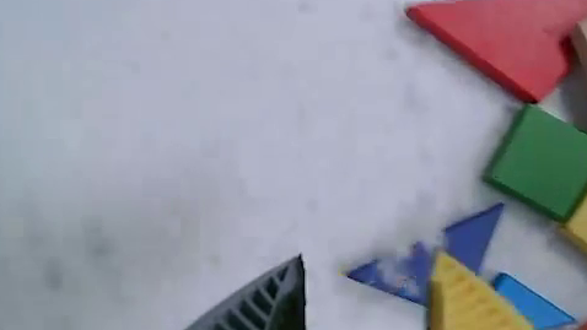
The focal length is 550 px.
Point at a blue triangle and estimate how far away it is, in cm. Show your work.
Pixel: (538, 309)
Edges: (494, 282), (559, 326)
Size in the image = √((559 - 494)² + (326 - 282)²) = 78 px
Actual size ≈ 3.0 cm
Depth = focal length · actual size / size in the image = 550 · 3.0 / 78 = 21.2 cm
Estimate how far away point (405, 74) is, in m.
0.228
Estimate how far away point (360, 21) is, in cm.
23.2
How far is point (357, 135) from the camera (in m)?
0.224
